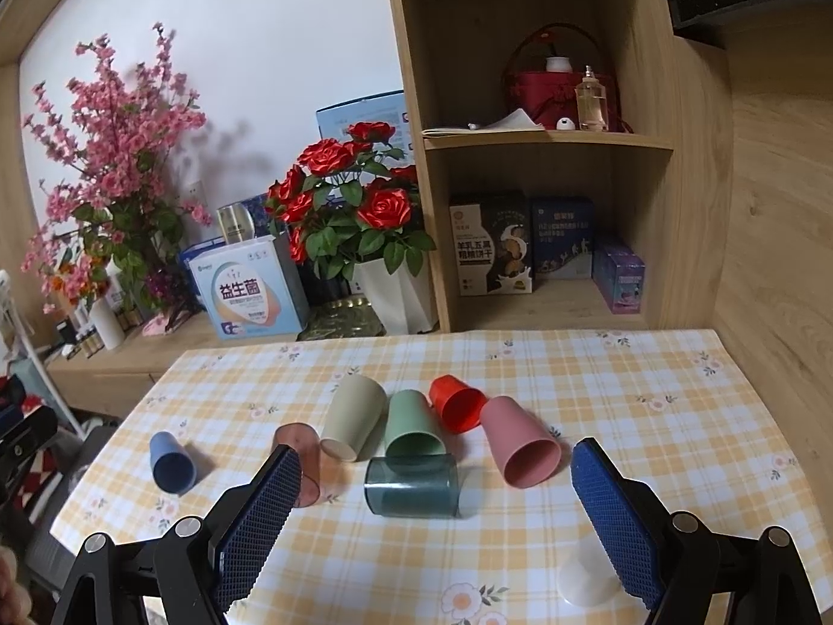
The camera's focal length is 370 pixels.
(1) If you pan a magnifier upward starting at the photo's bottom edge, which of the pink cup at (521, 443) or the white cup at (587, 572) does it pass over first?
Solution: The white cup.
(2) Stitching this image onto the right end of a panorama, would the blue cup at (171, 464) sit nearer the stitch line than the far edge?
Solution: Yes.
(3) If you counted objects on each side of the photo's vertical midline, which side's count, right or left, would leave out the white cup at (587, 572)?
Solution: Left.
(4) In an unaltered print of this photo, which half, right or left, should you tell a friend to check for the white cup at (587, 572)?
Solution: Right.
